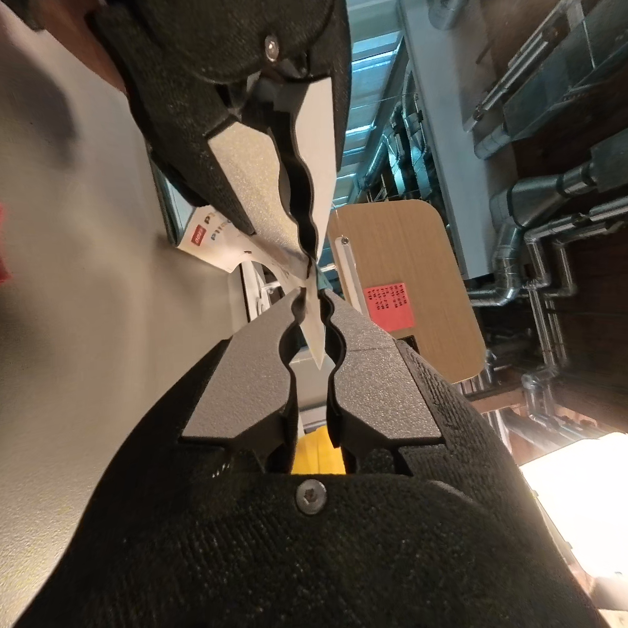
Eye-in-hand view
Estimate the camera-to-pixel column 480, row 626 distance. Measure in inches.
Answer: 1.4
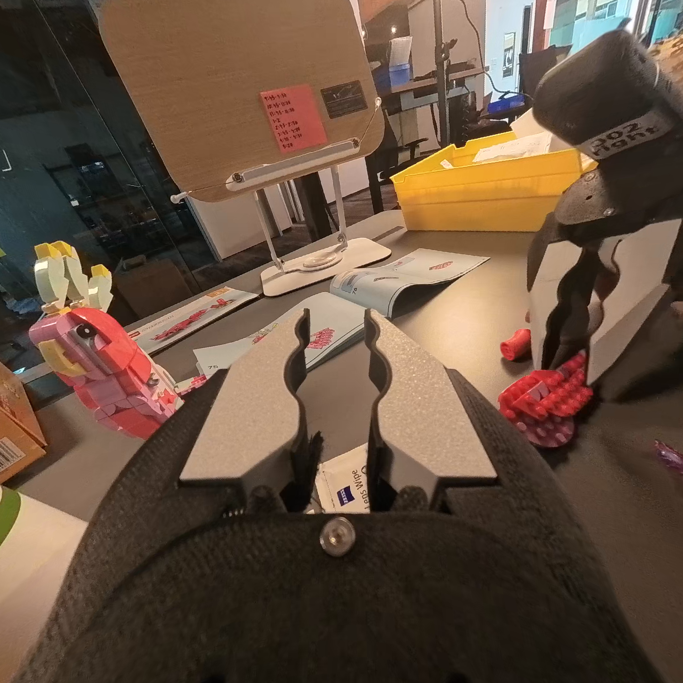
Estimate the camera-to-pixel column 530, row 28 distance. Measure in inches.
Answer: 187.7
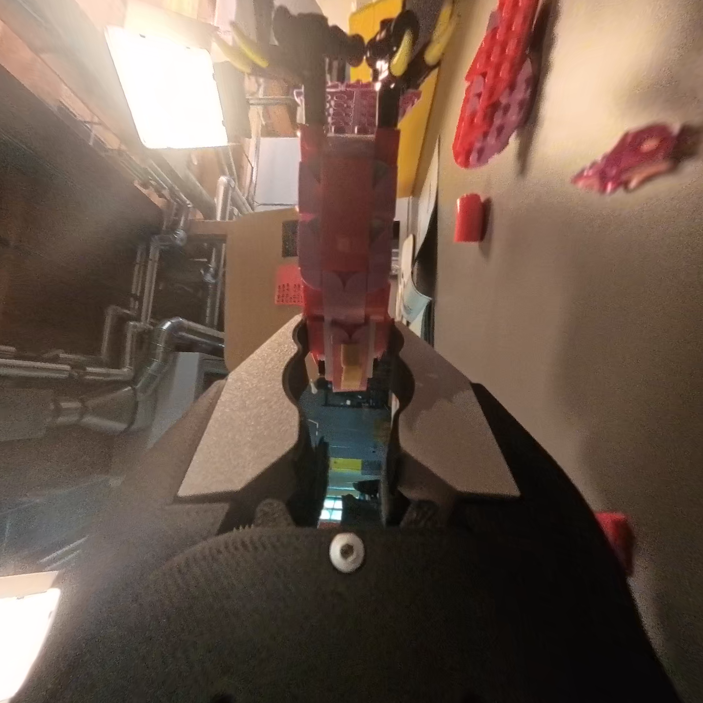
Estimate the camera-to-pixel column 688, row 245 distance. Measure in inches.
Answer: 2.5
